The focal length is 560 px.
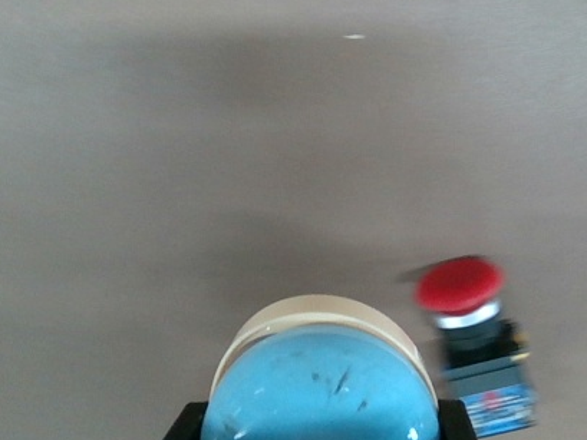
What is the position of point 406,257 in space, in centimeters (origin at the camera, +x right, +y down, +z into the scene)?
(5.4, 1.8, 25.9)

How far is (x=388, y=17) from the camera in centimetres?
23.2

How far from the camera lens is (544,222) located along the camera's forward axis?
242 mm

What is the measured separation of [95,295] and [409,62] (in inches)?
7.64

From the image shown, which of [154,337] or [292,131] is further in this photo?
[154,337]

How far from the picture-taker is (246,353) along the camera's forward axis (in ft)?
0.436

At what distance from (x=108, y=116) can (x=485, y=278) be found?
187 mm

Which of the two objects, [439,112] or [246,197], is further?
[246,197]

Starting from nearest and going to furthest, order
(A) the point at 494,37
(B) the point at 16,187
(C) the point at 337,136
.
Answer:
(A) the point at 494,37 → (C) the point at 337,136 → (B) the point at 16,187

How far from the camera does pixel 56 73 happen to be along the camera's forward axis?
0.879 ft

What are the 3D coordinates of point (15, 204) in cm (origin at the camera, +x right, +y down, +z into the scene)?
(-13.6, -0.8, 29.0)

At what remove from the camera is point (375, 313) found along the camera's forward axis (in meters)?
0.149

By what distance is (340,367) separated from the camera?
12.2cm

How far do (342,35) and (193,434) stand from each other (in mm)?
171

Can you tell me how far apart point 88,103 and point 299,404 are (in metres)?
0.201

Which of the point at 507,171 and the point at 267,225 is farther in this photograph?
the point at 267,225

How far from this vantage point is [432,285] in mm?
242

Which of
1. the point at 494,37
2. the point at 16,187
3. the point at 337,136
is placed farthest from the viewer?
the point at 16,187

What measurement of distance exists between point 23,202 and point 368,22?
188 mm

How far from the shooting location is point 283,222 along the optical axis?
26.6 centimetres

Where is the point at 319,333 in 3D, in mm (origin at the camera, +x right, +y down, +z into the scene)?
(6, 27, 130)

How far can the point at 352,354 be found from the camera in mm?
125

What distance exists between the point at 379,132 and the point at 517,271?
9.2cm
